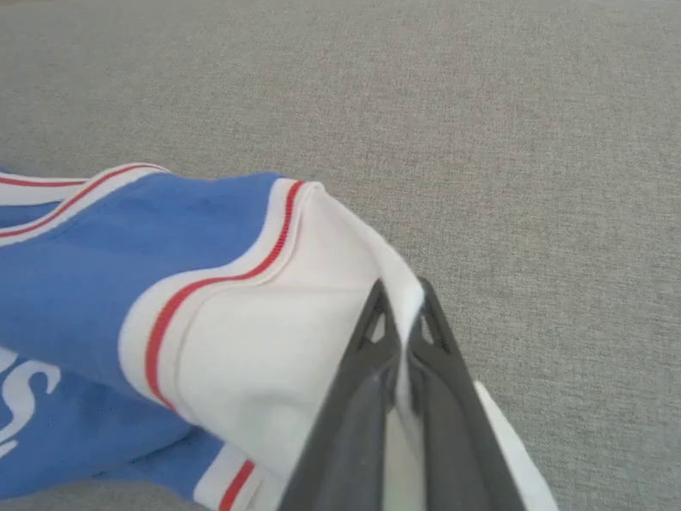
### What's the 3D distance the spot at 646,3 to the spot at 119,119? Reply in plain English.
Measured point to point, the spot at 646,3 and the spot at 119,119 are 34.6 centimetres apart.

### Depth of the spot at 563,451 from the viewer? Reply in plain English.
Seen from the camera, the spot at 563,451 lies at a depth of 14.1 centimetres.

### Given the spot at 72,174 and the spot at 570,165, return the one closer to the camera. Reply in plain English.
Between the spot at 72,174 and the spot at 570,165, the lens is nearest to the spot at 570,165.

